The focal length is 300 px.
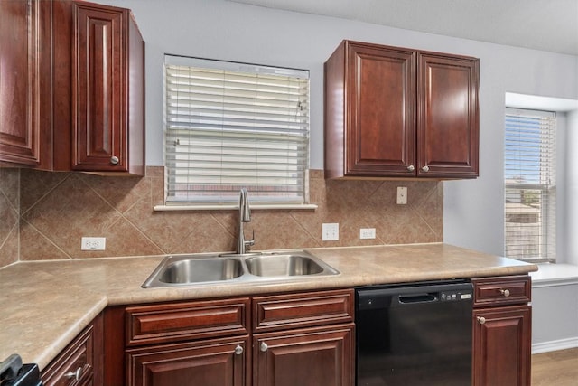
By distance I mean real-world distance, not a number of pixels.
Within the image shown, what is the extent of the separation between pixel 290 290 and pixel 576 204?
3015 mm

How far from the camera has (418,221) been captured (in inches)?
87.9

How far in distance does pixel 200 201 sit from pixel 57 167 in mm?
746

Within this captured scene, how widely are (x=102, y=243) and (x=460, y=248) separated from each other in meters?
2.31

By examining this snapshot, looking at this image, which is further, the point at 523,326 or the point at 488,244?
the point at 488,244

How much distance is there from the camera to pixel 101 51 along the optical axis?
4.63 feet

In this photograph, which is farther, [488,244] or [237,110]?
[488,244]

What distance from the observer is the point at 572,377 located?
211 cm

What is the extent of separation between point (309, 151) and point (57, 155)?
1.39 m

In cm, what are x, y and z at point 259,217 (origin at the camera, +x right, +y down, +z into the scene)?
(-19, 16, 197)

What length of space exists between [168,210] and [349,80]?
1.33 metres

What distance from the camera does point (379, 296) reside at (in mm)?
1389

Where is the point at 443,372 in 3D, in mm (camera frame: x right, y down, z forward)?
(761, 883, 1470)

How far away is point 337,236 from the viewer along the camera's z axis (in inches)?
82.0

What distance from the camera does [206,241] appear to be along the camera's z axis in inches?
74.2

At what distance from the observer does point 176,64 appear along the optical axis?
6.14 feet

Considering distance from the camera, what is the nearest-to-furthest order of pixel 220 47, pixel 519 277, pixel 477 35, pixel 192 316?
pixel 192 316
pixel 519 277
pixel 220 47
pixel 477 35

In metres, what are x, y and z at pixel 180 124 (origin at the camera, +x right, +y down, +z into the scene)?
(-0.69, -0.43, 1.89)

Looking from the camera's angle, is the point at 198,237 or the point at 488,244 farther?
the point at 488,244

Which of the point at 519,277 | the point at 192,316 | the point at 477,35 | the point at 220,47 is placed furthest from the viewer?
the point at 477,35

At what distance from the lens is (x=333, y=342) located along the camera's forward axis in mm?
1351

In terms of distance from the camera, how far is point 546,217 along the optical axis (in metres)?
2.83

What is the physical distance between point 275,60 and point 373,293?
1573mm
